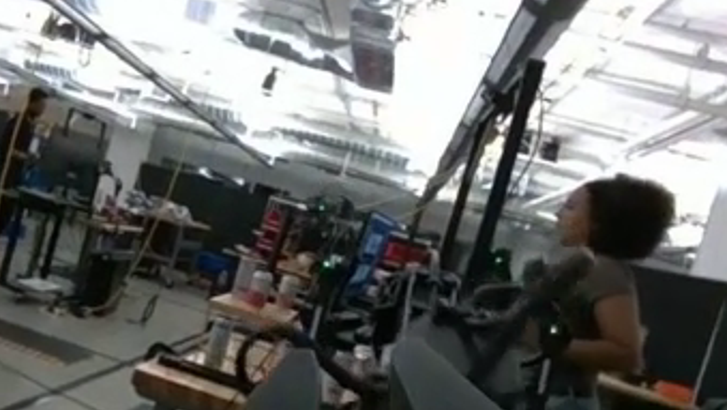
**Question:** For this image, determine the depth of the spot at (50, 340). [feet]
**Answer:** 15.1 feet

**Question:** Of the spot at (369, 179) and the spot at (612, 404), which lies nearer to the camera?
**Answer:** The spot at (612, 404)

**Question:** Tell me the distance from the camera to the spot at (86, 314). [feet]
**Answer:** 18.0 feet

**Question:** Is the spot at (254, 312) more distant from the camera than 3 feet?
**Answer:** Yes

**Question:** how far between the spot at (691, 189) and the spot at (50, 340)
[feet]
**Answer:** 15.3 feet

